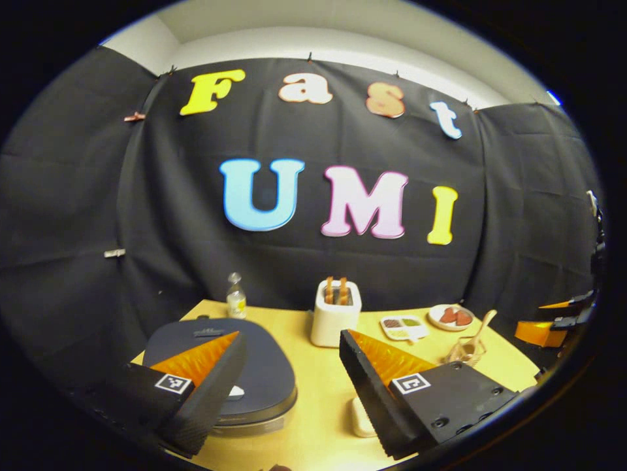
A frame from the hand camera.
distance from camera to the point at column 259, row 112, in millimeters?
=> 738 mm from the camera.
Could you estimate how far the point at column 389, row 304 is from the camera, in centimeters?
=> 84.5 cm or so.
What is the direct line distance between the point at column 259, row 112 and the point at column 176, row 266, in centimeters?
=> Looks like 85.9 cm.
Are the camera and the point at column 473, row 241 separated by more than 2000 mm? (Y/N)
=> N
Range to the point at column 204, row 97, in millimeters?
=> Looks like 692 mm.
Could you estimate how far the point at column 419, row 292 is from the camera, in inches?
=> Looks like 33.4 in.
